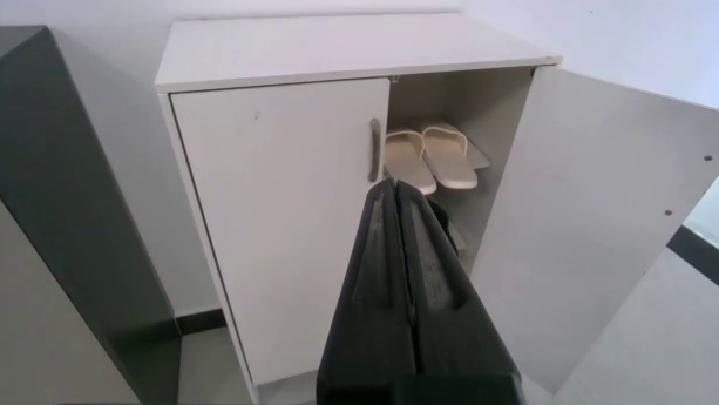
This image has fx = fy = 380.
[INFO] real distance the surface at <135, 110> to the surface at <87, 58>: 9 cm
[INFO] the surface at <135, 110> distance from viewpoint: 57 cm
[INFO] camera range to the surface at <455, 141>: 72 cm
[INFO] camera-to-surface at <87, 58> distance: 52 cm
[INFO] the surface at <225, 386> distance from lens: 77 cm
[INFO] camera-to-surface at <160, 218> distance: 68 cm
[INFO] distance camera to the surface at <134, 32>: 52 cm
